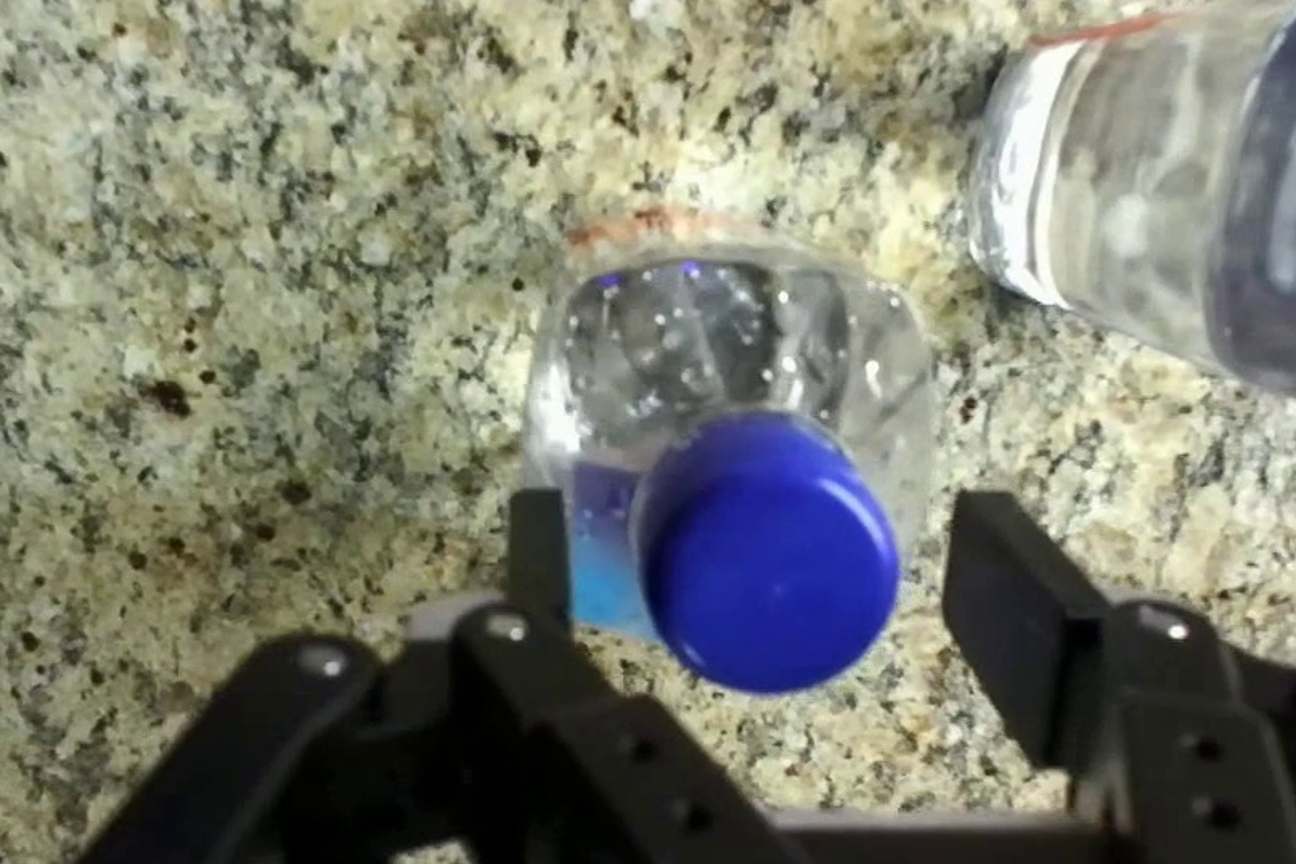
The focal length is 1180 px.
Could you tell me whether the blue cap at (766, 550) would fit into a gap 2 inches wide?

Yes.

